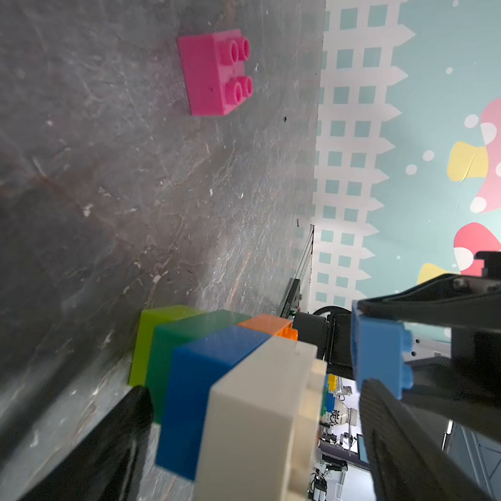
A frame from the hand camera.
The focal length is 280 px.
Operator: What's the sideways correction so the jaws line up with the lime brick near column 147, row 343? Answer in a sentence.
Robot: Seen from the wrist camera, the lime brick near column 147, row 343 is offset from the fingertips by 1.8 inches to the left.
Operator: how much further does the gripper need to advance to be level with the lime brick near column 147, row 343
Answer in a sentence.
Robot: The approach depth from the fingertips to the lime brick near column 147, row 343 is about 1.1 inches.
